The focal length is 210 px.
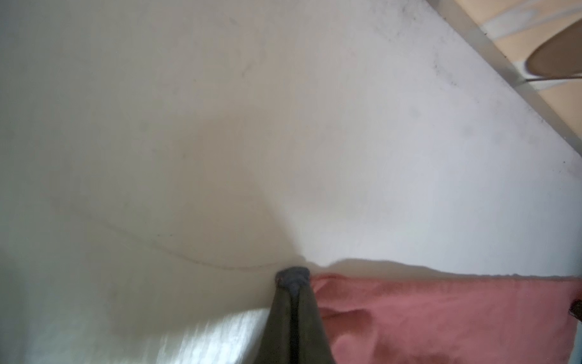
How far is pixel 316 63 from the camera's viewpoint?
0.09m

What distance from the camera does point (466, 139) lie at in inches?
5.62

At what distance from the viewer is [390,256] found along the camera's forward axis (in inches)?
5.00

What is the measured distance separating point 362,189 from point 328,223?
25 mm

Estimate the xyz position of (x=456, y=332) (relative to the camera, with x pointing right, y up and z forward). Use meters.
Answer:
(0.126, -0.107, 0.162)

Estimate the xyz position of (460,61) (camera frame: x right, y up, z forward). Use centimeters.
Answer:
(10.6, 7.0, 13.0)

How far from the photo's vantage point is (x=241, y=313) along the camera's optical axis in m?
0.10

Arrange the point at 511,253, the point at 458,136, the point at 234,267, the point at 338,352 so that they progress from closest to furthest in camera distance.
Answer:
1. the point at 234,267
2. the point at 338,352
3. the point at 458,136
4. the point at 511,253

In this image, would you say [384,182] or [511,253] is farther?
[511,253]

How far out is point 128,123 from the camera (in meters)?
0.07

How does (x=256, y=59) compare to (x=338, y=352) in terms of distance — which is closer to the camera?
(x=256, y=59)

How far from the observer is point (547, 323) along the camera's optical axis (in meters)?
0.24

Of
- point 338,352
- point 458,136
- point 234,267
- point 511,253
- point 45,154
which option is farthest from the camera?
point 511,253

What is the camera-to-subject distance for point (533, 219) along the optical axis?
19.8 cm

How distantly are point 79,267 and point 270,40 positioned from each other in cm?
10.1

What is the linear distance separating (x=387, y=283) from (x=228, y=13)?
0.15m

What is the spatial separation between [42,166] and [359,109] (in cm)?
11.9

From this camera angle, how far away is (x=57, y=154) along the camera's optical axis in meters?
0.07

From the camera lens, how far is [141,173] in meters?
0.07

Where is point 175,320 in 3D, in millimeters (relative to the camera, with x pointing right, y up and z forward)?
(-45, -51, 85)

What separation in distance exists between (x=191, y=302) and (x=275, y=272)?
0.04 meters

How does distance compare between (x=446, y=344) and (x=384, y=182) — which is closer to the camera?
(x=384, y=182)

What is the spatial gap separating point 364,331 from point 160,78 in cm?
14.8
